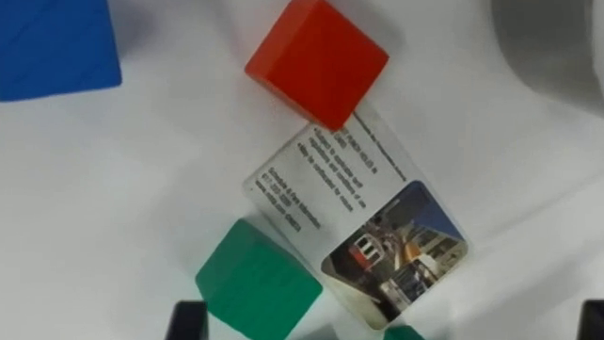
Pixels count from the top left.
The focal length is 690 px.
### Cropping away the lower part of the picture bit by bit, which of the green square or the faintly grained blue block at <45, 30> is the last to remain?
The faintly grained blue block

### If this photo were flipped top-to-bottom, which side of the green square would the faintly grained blue block at <45, 30> be on: left or right?
Left

### If this photo were mirrored by mistake, on which side of the faintly grained blue block at <45, 30> would the green square appear, left or right?
Left

### If you convert top-origin pixel y to y-up coordinates using y' = height - y, which has the smaller y', the green square or the faintly grained blue block at <45, 30>?
The green square

